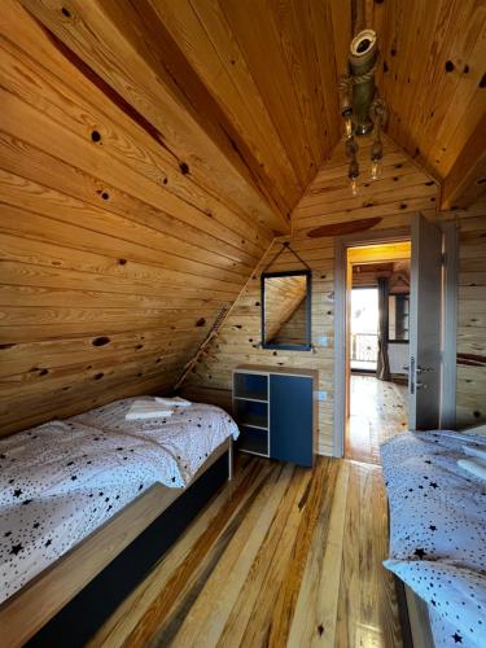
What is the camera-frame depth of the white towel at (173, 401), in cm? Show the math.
Opposite edges: (156, 401), (190, 401)
Actual size across the line of sight ≈ 28.5 cm
Apparent size = 190 - 156 = 34 px
Focal length ≈ 260 px
Distance from the camera = focal length * actual size / apparent size = 260 * 28.5 / 34 = 217.9 cm
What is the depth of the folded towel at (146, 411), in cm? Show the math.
Opposite edges: (127, 411), (173, 410)
Actual size across the line of sight ≈ 35.4 cm
Apparent size = sqrt((173 - 127)^2 + (411 - 410)^2) = 46 px
Distance from the camera = focal length * actual size / apparent size = 260 * 35.4 / 46 = 200.1 cm
